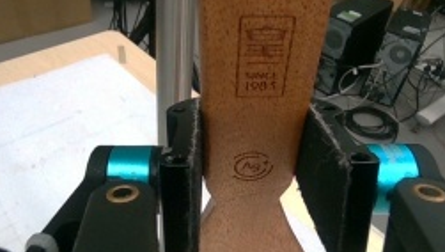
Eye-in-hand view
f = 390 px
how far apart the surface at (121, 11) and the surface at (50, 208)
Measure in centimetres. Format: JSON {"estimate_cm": 131.3}
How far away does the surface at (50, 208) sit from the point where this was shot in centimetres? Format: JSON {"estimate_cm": 44.5}
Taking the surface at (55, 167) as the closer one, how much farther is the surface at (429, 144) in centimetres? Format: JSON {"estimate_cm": 107.2}
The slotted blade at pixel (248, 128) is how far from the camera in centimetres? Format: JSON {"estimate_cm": 9.2}
